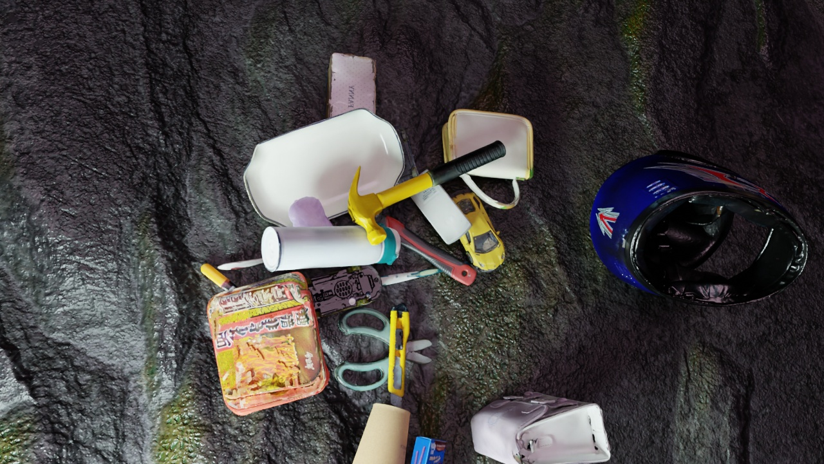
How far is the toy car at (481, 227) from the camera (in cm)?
104.6
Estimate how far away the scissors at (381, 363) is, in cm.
98.3
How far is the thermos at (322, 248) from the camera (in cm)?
93.7
